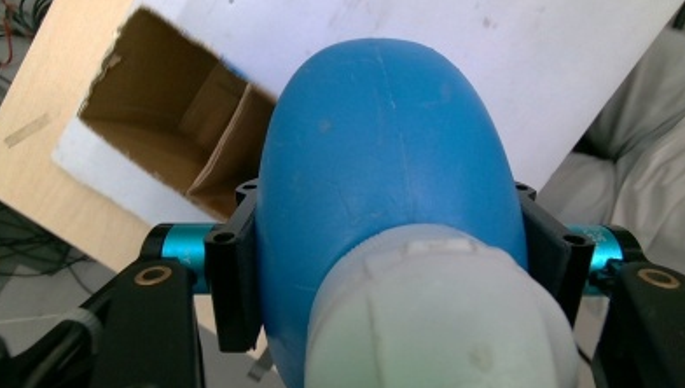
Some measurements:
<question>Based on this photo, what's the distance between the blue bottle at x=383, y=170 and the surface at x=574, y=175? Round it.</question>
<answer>Approximately 59 cm</answer>
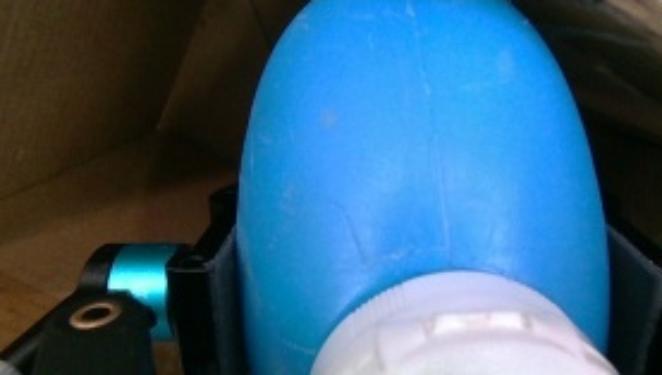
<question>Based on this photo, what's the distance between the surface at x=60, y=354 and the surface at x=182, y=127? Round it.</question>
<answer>Approximately 18 cm</answer>
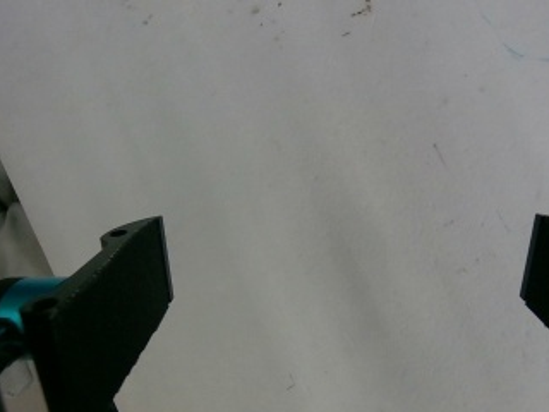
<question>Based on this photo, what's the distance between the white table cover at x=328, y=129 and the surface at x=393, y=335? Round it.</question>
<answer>Approximately 12 cm</answer>
